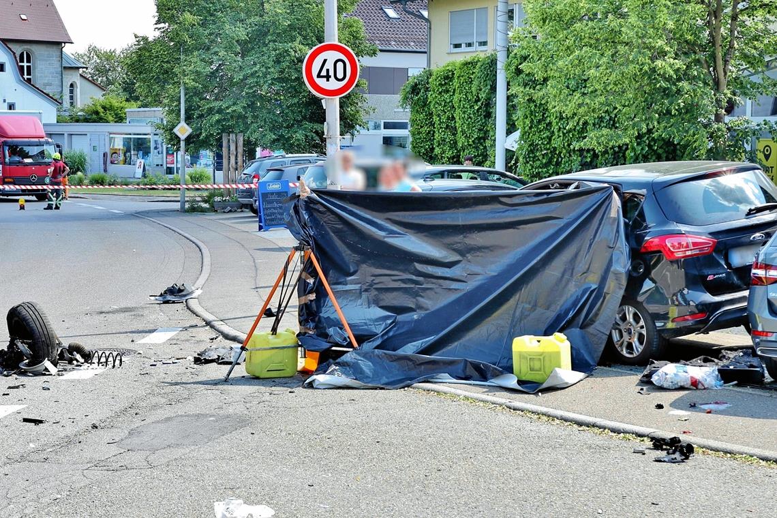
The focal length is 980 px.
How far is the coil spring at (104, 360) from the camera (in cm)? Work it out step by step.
Endpoints: (90, 358), (123, 360)
Real span ≈ 30.6 cm
Apparent span = sqrt((123 - 90)^2 + (360 - 358)^2) = 33 px
Depth = focal length * real span / apparent span = 980 * 30.6 / 33 = 908.7 cm
